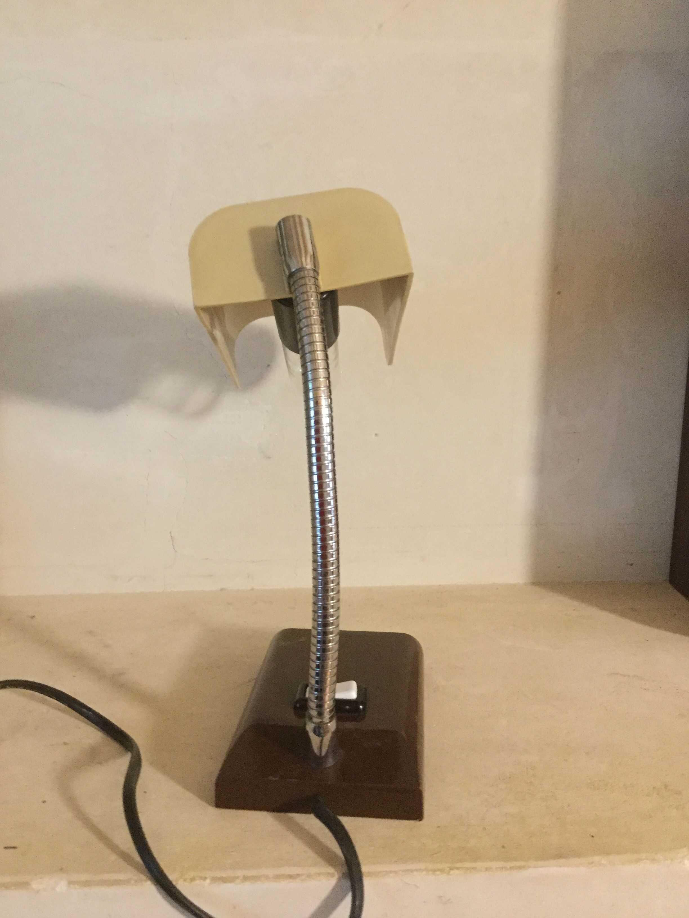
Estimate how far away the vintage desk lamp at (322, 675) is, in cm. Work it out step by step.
Edges: (302, 195), (334, 814)
Physical size ≈ 29.4 cm
Size in the image = √((334 - 302)² + (814 - 195)²) = 620 px
Focal length ≈ 820 px
Depth = focal length × physical size / size in the image = 820 × 29.4 / 620 = 38.9 cm
